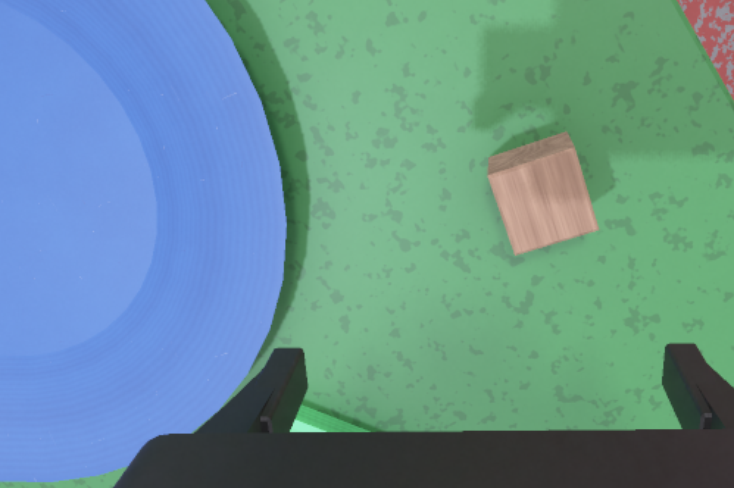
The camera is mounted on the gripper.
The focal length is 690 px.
How far left or right of the fingertips is the block seen at [542, 193], in mm? Answer in a sentence. Centering the tool tip on the block seen at [542, 193] calls for a sideways translation of 19 millimeters to the right.
Where's the spot at [670, 341] relative to the claw, left or right? Answer in a sentence. Measured against the claw, the spot at [670, 341] lies right.
How far forward along the tool axis does the block seen at [542, 193] sit relative to the gripper's fingertips, in mm? Answer in a sentence. Counting only the direction the gripper points, the block seen at [542, 193] is ahead of the jaw tips by 88 millimeters.
